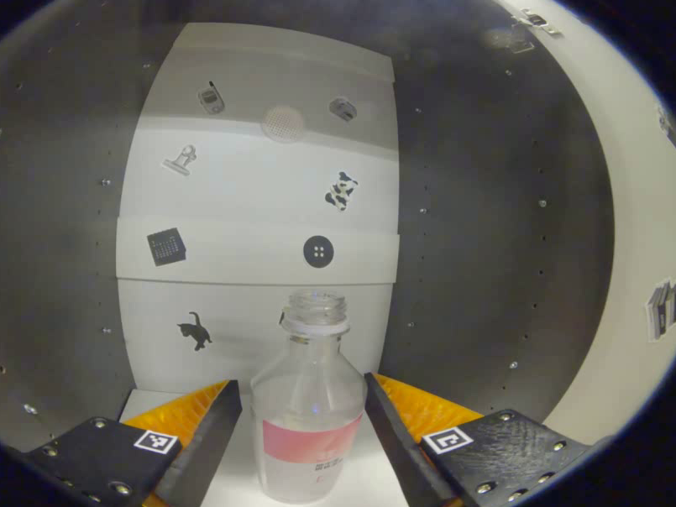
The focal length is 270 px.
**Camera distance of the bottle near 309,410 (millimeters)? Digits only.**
103

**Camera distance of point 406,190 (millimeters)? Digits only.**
367

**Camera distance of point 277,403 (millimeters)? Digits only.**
105

